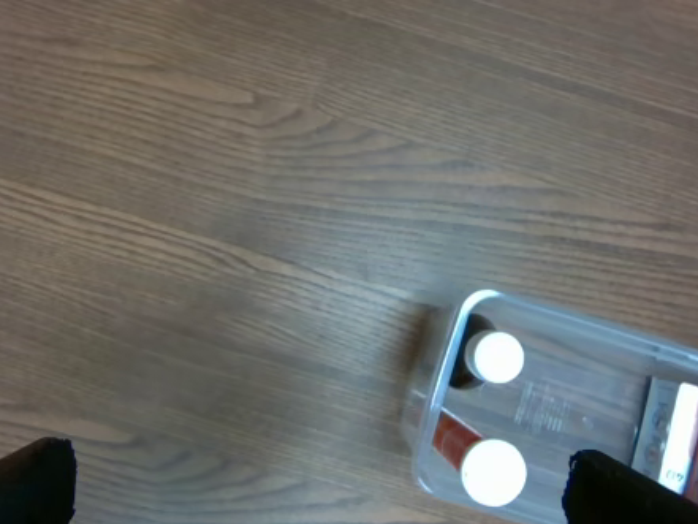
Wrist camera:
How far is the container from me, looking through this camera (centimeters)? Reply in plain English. Roughly 41 centimeters from the viewpoint.
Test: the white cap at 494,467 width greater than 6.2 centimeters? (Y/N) N
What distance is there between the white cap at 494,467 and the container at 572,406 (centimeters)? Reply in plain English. Approximately 19 centimeters.
